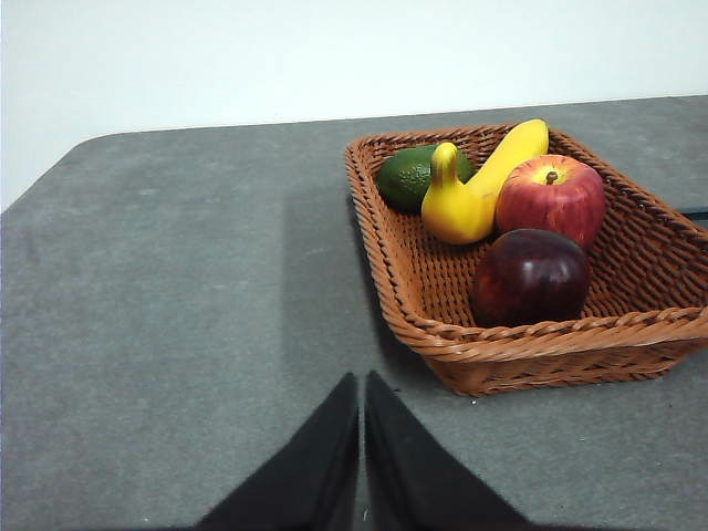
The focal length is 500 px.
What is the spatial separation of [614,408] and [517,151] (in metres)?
0.218

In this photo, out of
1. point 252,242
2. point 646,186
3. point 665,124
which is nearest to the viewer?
point 252,242

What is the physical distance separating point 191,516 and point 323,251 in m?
0.228

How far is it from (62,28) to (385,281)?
58.6 centimetres

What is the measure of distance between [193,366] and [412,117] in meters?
0.519

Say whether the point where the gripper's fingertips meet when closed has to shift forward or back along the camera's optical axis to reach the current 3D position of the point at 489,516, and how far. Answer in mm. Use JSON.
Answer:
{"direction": "back", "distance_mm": 55}

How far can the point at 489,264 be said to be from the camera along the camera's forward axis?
28.7 centimetres

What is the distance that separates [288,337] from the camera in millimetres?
322

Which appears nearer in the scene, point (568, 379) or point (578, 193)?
point (568, 379)

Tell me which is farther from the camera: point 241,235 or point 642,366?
point 241,235

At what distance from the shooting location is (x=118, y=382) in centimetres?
29.4

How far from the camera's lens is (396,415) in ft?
0.320

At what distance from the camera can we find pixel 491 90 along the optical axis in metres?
0.718

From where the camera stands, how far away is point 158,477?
24.0 cm

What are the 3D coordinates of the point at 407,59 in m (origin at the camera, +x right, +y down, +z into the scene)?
(0.061, -0.279, 0.679)

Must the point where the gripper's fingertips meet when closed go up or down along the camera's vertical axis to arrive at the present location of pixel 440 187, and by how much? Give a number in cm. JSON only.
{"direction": "up", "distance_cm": 8.0}

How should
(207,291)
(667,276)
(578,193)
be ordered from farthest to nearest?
(207,291) → (578,193) → (667,276)

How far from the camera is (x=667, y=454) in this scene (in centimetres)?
24.2

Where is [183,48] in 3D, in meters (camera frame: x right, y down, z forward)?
(-0.225, -0.275, 0.635)

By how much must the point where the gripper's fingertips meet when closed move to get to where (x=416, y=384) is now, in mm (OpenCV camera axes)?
(30, 37, 161)

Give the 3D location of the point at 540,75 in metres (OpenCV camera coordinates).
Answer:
(0.252, -0.271, 0.716)

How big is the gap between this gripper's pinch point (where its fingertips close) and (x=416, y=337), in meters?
0.104

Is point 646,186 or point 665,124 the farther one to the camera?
point 665,124

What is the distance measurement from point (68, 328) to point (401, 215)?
265mm

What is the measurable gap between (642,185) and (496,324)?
0.308 metres

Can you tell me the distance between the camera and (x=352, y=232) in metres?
0.436

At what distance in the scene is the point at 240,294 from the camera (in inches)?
14.33
